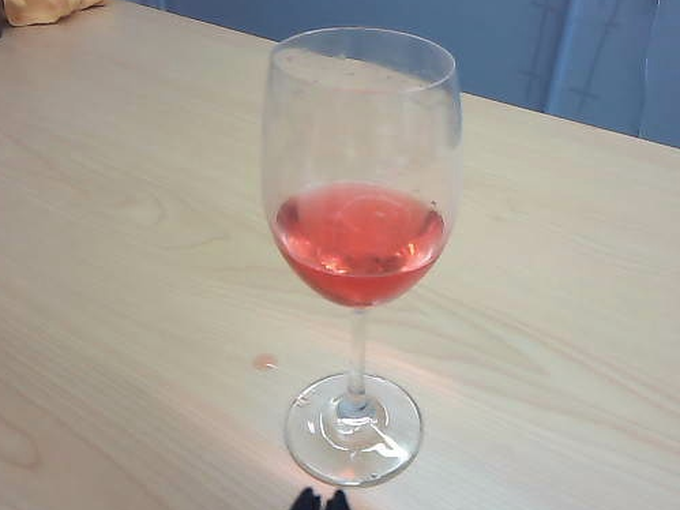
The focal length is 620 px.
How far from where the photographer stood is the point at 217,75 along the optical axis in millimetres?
732

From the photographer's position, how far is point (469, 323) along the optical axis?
0.397 meters

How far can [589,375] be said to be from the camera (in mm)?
361

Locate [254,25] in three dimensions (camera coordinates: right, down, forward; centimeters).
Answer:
(-30.4, -82.1, 228.4)

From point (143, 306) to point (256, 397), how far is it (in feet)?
0.366

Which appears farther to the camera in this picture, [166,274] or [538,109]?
[538,109]

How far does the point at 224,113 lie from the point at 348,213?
0.464 metres

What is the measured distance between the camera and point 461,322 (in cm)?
39.8

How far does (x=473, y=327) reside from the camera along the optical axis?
394 millimetres

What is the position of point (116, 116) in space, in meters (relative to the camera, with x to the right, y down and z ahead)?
(-0.220, -0.136, 0.638)

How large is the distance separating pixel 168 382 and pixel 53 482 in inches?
2.95

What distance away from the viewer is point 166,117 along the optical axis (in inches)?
25.11

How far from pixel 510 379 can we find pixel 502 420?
32mm

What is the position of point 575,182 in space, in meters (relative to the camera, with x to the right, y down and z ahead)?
(0.212, -0.066, 0.547)

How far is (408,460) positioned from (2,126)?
517mm

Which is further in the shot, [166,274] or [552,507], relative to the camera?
[166,274]

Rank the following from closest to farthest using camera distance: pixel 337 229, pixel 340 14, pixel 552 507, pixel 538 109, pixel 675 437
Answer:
1. pixel 337 229
2. pixel 552 507
3. pixel 675 437
4. pixel 538 109
5. pixel 340 14

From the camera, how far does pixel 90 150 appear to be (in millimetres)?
581

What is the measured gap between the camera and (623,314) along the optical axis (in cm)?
40.6

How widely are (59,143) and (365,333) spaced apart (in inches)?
14.64

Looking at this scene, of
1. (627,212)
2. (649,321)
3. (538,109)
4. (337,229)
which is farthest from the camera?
(538,109)

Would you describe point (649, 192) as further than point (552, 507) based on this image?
Yes

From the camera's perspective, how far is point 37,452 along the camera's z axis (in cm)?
32.2
